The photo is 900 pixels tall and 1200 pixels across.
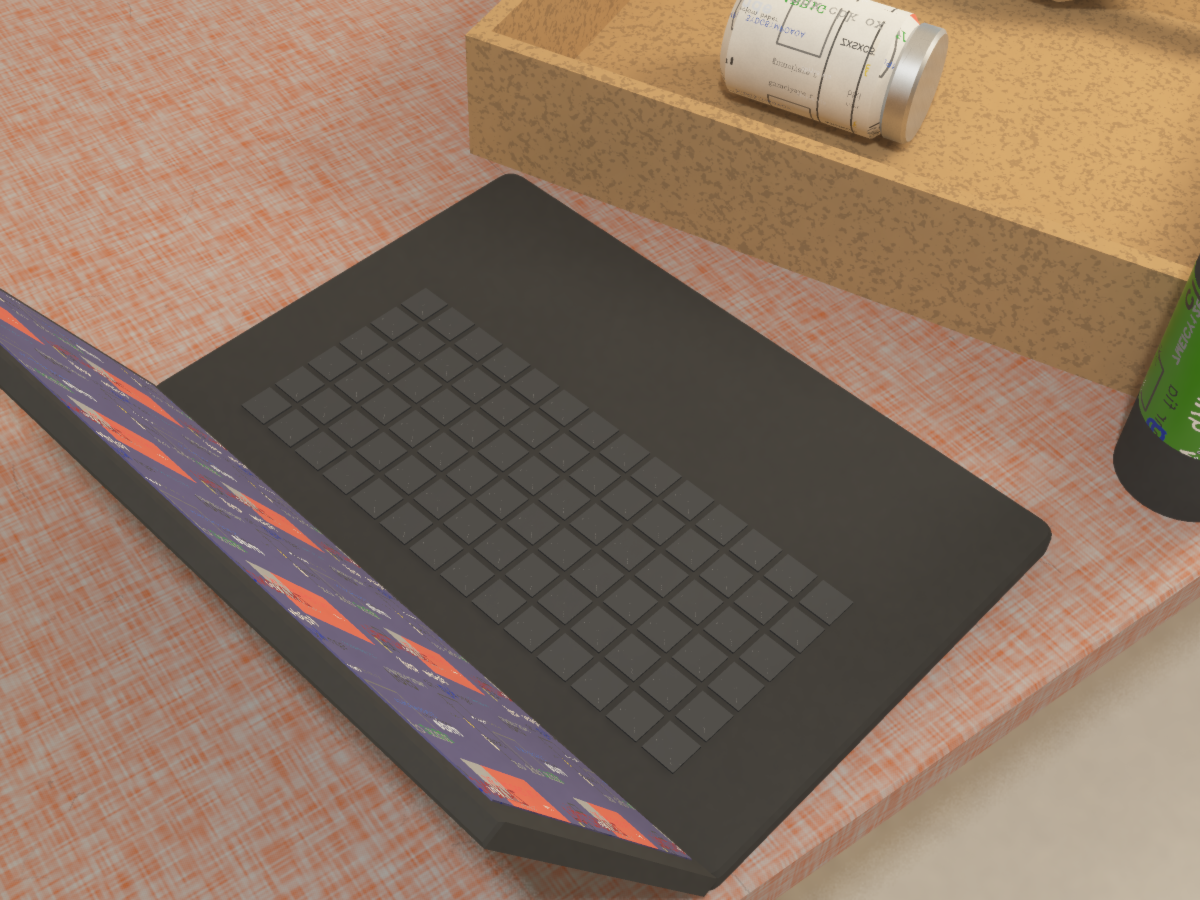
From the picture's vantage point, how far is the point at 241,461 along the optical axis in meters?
0.67

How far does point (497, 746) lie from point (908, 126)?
0.49 m

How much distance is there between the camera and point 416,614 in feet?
2.02

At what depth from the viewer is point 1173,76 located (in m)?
0.90

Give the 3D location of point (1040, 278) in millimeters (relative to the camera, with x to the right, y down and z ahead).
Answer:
(204, -80, 706)

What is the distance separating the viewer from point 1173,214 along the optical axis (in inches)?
31.95

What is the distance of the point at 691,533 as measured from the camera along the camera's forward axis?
2.122 ft

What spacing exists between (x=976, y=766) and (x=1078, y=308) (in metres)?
0.71

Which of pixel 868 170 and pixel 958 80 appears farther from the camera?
pixel 958 80

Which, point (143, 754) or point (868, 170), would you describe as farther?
point (868, 170)

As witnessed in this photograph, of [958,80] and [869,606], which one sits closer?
[869,606]

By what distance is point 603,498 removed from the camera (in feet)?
2.16

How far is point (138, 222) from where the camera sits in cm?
78.5

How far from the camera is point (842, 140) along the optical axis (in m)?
0.84

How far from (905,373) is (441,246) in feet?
0.78

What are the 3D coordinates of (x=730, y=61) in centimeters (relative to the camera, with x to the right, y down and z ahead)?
(7.1, -21.1, 82.8)

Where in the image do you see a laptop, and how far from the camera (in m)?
[551,531], 0.646 m

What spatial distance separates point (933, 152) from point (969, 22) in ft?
0.44
